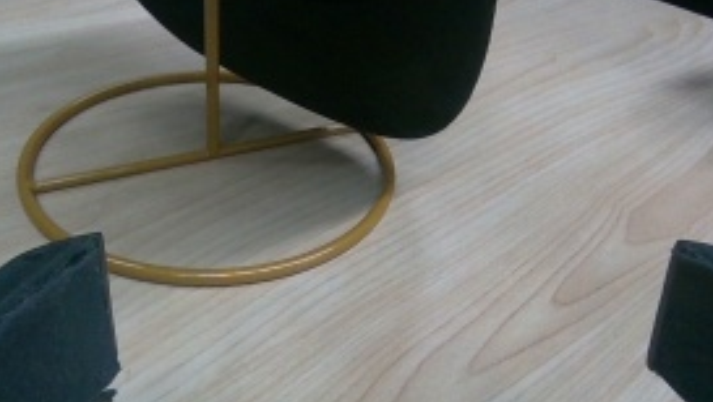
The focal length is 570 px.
Which is farther away in this picture, the point at (79, 262) or the point at (322, 317)? -> the point at (322, 317)
Please tell me the depth of the point at (633, 225) as seen from the camera. -> 25.0 centimetres
depth of the point at (87, 126) -> 25.6 centimetres
What is the direct line distance between the point at (322, 317) and the point at (544, 186)? -> 13.5 centimetres
what depth is the point at (536, 241) at -> 23.2 centimetres
How far is the point at (536, 241) from the point at (536, 202)? -> 2.9 centimetres
Estimate the camera's range to the point at (544, 186). -> 26.6 centimetres
